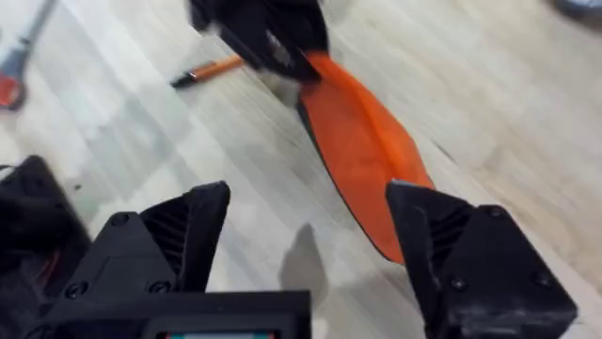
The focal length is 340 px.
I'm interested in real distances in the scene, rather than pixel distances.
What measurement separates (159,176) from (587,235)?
1.518 ft

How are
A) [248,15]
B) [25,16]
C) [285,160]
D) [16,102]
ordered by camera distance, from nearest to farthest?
[248,15] → [285,160] → [16,102] → [25,16]

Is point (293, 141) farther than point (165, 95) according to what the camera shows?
No

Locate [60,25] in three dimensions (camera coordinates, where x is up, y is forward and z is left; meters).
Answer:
(0.209, 0.519, 0.369)

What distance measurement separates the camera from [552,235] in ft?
1.084

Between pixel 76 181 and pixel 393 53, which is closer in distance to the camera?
pixel 393 53

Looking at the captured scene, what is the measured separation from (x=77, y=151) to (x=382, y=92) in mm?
404

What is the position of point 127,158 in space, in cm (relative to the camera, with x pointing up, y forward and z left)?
(0.8, 44.3, 22.9)

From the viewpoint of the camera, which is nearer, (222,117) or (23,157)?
(222,117)

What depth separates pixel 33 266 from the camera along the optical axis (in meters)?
0.417

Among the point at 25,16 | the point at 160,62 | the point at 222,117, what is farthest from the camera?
the point at 25,16

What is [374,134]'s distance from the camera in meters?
0.294

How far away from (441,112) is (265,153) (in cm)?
20.3

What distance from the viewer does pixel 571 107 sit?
0.353 meters

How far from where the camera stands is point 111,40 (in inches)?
19.39

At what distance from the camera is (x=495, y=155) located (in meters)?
0.357

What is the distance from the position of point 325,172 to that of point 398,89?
12.6cm

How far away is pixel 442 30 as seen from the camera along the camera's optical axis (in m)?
0.398

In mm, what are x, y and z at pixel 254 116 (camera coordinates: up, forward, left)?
(59, 422, 62)

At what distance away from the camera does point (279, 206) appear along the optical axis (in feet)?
1.278

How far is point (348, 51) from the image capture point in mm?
416

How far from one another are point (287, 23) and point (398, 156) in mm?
157

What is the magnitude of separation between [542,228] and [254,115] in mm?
329
